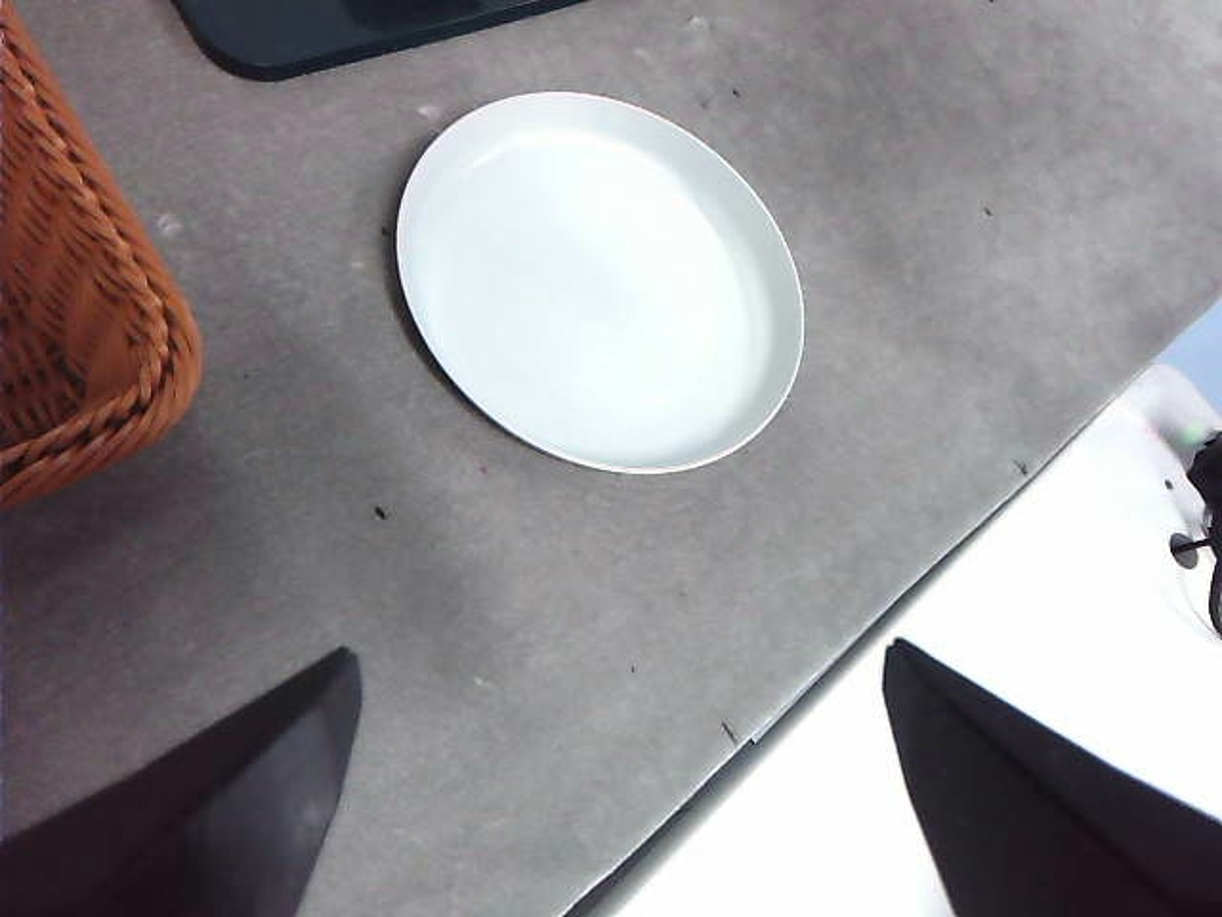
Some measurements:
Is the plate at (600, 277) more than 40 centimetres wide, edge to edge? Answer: no
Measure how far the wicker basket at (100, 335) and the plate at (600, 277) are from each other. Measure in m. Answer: approximately 0.20 metres
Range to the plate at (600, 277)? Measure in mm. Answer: approximately 393 millimetres
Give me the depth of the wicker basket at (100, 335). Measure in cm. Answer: approximately 27 centimetres
